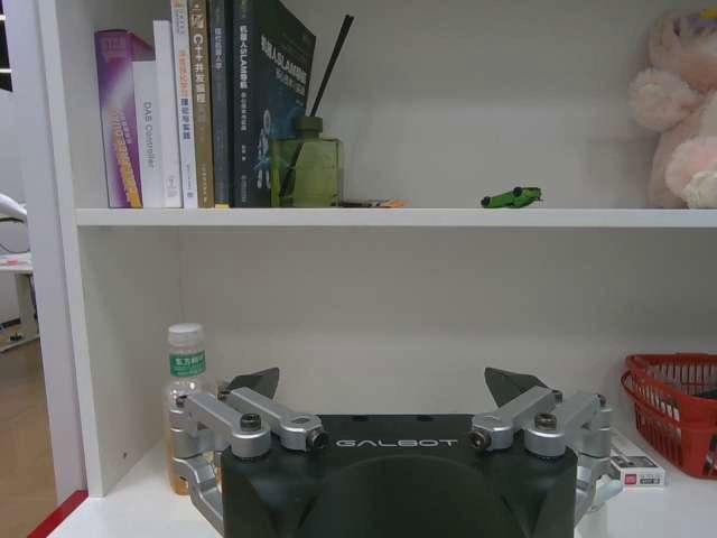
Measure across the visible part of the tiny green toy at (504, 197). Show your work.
True size ≈ 7.5 cm
Opposite edges: (484, 197), (540, 197)
Size in pixels = 540 − 484 = 56 px
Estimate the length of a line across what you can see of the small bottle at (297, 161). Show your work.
True size ≈ 9.3 cm
Opposite edges: (271, 161), (342, 161)
Size in pixels = 342 − 271 = 71 px
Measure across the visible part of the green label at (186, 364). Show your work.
True size ≈ 3.8 cm
Opposite edges: (171, 366), (204, 363)
Size in pixels = √((204 − 171)² + (366 − 363)²) = 33 px
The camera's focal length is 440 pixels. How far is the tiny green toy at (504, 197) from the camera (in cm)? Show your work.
Depth = focal length × true size / size in pixels = 440 × 7.5 / 56 = 58.9 cm
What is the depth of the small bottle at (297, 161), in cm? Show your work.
Depth = focal length × true size / size in pixels = 440 × 9.3 / 71 = 57.6 cm
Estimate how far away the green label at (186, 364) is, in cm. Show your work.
Depth = focal length × true size / size in pixels = 440 × 3.8 / 33 = 50.7 cm
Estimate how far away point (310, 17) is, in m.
0.666
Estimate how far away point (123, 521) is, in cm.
49.0
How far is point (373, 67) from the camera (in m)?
0.673
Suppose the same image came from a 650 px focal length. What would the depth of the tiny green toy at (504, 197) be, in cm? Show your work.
Depth = focal length × true size / size in pixels = 650 × 7.5 / 56 = 87.1 cm
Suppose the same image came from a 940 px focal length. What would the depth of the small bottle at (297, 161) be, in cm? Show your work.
Depth = focal length × true size / size in pixels = 940 × 9.3 / 71 = 123.1 cm
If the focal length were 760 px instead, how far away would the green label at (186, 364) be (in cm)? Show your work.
Depth = focal length × true size / size in pixels = 760 × 3.8 / 33 = 87.5 cm
